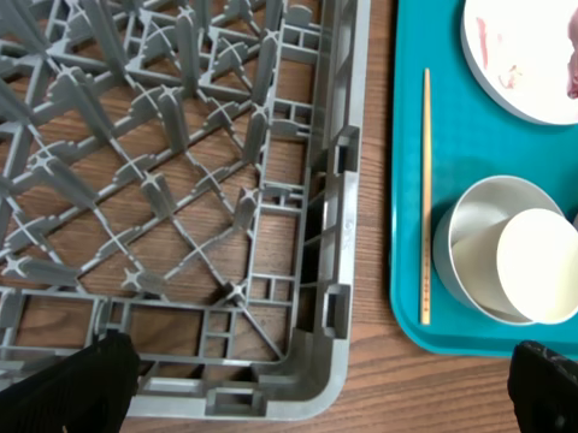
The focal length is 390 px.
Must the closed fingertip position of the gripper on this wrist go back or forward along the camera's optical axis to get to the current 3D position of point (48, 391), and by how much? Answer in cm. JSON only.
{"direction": "back", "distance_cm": 2.5}

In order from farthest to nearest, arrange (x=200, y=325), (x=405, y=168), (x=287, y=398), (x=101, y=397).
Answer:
1. (x=405, y=168)
2. (x=200, y=325)
3. (x=287, y=398)
4. (x=101, y=397)

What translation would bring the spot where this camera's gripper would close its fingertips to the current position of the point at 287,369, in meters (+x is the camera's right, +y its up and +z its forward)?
(-0.009, -0.071, 0.174)

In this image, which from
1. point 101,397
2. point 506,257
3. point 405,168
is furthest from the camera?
point 405,168

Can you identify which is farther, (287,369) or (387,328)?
(387,328)

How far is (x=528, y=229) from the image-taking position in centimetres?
25.3

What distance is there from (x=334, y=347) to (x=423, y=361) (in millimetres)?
146

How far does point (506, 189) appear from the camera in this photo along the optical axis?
0.317 meters

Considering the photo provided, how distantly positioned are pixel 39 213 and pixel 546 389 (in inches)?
12.21

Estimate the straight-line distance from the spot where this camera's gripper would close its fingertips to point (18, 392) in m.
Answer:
0.059

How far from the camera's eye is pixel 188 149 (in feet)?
0.985

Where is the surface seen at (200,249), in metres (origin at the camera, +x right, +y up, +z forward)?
(-0.063, -0.024, 0.289)

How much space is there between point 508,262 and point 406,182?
121mm

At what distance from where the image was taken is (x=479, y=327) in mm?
326

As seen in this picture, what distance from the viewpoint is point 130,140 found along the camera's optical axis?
1.012ft

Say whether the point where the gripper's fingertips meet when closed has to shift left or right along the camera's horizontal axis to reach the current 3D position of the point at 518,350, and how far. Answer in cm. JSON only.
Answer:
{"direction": "right", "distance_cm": 4.7}

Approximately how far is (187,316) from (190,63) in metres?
0.177

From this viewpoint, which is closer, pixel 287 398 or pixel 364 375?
pixel 287 398

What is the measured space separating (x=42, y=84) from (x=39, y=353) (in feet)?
0.610

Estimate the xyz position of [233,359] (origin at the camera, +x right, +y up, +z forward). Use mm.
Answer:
(-39, -102, 283)

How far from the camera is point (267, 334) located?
0.286 meters

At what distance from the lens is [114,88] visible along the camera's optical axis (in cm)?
31.4

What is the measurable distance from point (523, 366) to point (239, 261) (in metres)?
0.232

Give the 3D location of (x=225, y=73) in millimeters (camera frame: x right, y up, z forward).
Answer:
(-51, 118, 328)

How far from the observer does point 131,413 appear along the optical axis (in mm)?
182

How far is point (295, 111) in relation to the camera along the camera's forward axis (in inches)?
12.88

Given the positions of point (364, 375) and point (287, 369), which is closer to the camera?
point (287, 369)
